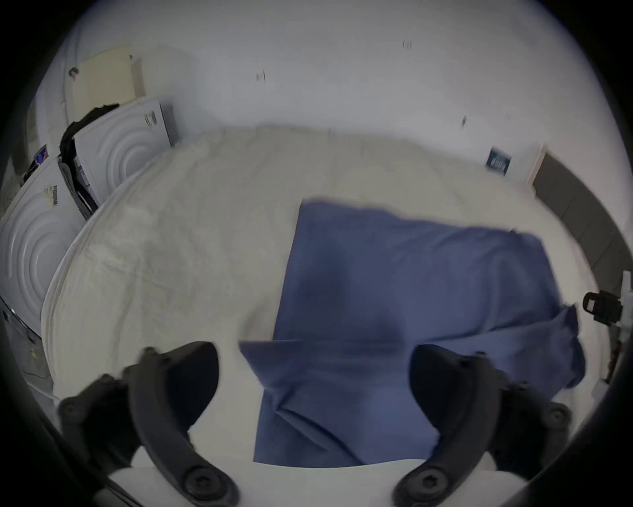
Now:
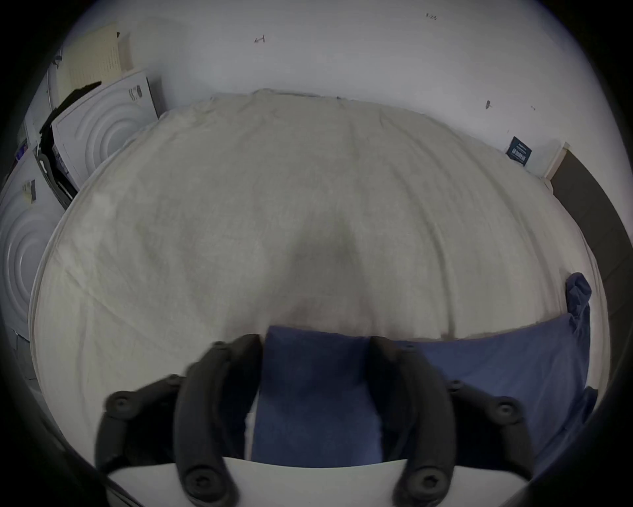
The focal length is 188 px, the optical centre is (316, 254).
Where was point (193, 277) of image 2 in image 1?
[229, 258]
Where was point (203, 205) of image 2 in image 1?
[232, 217]
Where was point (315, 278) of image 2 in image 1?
[302, 256]
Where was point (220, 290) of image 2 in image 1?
[247, 264]
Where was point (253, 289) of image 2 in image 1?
[267, 262]
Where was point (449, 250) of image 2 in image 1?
[393, 241]
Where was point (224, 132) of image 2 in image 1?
[238, 164]
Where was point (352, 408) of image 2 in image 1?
[323, 328]
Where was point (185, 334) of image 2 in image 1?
[223, 288]
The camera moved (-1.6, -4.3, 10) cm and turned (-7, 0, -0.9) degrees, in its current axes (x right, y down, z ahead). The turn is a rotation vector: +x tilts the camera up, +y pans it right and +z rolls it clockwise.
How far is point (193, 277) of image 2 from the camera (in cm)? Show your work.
Match in image 1: (229, 258)
Lens distortion: too large to triangulate
Estimated depth ≈ 12.8 cm
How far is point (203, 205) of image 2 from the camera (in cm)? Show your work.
Match in image 1: (232, 217)
Lens distortion: too large to triangulate
Estimated depth ≈ 16.9 cm
